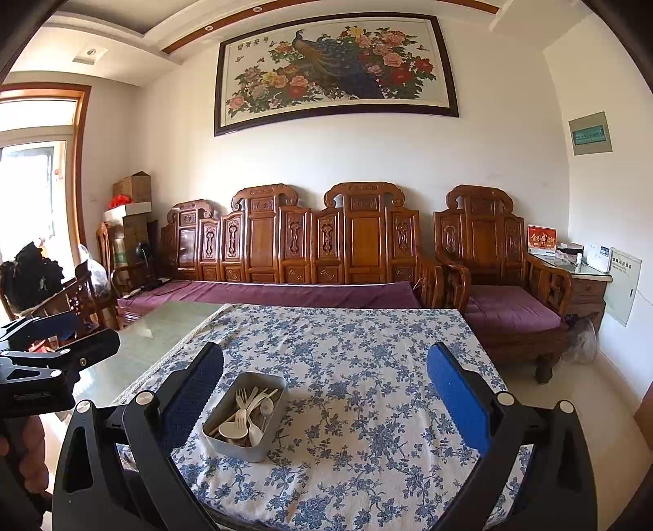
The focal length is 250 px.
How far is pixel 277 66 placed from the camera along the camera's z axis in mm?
1387

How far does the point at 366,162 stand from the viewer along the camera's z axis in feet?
5.009

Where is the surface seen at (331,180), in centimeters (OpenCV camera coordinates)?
(4.1, -63.9, 160.5)

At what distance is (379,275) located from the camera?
5.149ft

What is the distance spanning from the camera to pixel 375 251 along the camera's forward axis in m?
1.565

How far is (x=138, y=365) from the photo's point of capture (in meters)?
0.596

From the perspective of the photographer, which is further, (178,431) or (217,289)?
(217,289)

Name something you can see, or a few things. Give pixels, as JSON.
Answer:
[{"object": "sunlit doorway", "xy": [37, 196]}]

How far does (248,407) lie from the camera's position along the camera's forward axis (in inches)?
18.42

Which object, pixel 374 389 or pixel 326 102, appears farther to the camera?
pixel 326 102

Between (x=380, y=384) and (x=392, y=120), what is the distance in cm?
158.1

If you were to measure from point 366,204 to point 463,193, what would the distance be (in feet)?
2.176

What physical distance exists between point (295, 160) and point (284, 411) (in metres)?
1.573

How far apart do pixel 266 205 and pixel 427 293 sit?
1203mm

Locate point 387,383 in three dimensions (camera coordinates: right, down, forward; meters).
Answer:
(0.150, 0.261, 0.557)

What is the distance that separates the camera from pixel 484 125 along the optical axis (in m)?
1.261

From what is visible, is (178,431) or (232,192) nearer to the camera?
(178,431)

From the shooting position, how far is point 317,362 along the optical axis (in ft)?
2.166
